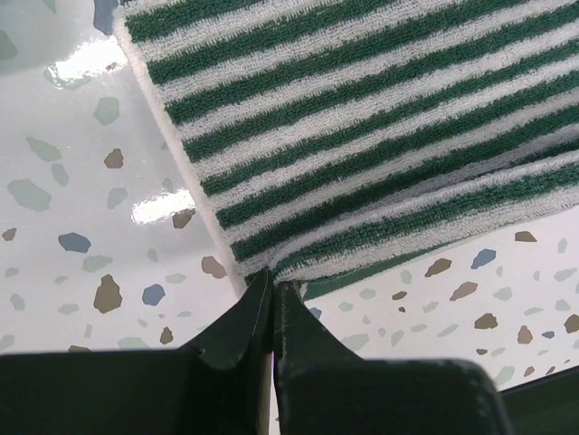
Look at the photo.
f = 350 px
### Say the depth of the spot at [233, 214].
7.5 inches.

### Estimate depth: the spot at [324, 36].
6.5 inches.

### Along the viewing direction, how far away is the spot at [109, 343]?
8.6 inches.

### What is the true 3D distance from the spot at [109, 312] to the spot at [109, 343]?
1.0 inches.

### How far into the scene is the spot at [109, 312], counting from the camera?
8.2 inches.

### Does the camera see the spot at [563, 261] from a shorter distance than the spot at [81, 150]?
No.

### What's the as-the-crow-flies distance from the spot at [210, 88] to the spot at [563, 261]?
10.2 inches.

